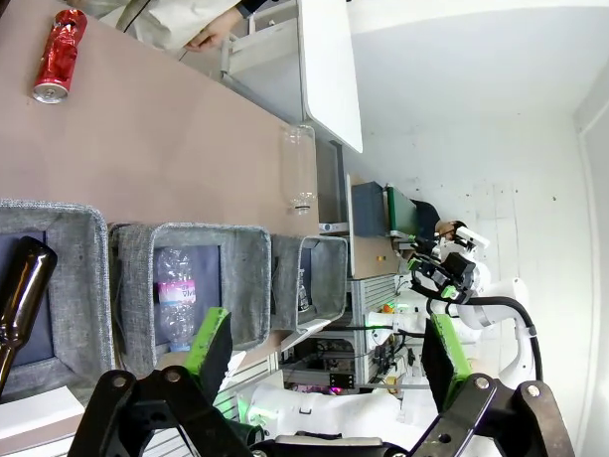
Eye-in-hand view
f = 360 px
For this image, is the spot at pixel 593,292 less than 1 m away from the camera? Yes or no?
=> no
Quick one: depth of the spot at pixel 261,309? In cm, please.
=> Depth: 66.5 cm.
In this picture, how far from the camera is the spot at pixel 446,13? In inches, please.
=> About 65.1 in from the camera.
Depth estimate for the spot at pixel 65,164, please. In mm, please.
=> It's roughly 402 mm from the lens.
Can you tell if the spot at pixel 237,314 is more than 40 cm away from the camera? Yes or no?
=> yes
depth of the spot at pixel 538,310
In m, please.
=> 2.780 m, roughly.
